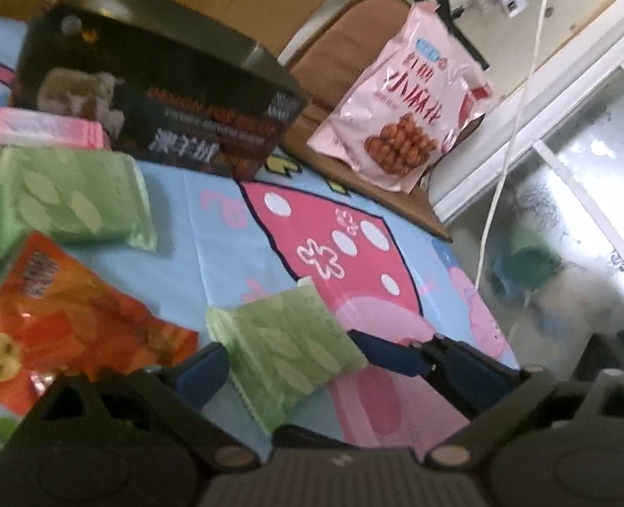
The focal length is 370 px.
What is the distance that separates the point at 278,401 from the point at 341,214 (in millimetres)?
232

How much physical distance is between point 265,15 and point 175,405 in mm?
411

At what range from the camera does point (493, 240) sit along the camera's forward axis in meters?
0.63

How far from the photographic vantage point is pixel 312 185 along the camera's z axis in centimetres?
35.5

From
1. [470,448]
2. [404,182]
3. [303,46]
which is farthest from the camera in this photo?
[404,182]

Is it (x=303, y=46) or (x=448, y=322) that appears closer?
(x=448, y=322)

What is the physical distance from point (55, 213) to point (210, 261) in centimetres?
9.1

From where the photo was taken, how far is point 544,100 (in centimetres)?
53.7

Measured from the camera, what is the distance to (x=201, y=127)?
0.711 ft

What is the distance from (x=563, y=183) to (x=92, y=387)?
2.276ft

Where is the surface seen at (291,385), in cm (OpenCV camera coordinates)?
(-1.0, 5.8, 15.5)

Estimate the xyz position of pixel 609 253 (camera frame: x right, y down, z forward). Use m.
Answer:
(0.486, -0.003, 0.455)

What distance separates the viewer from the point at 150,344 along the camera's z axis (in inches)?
5.24

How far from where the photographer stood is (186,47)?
168 millimetres

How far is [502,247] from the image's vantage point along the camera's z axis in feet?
2.01

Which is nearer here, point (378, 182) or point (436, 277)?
point (436, 277)

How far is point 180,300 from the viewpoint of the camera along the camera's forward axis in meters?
0.17

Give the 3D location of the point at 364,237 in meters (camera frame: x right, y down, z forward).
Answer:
(0.050, -0.016, 0.349)

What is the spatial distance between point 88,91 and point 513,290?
66.3 cm

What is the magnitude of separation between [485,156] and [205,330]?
24.92 inches

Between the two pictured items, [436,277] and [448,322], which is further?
[436,277]

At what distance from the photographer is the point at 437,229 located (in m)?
0.53

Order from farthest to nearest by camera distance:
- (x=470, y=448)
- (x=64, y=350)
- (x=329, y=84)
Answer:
(x=329, y=84) > (x=64, y=350) > (x=470, y=448)
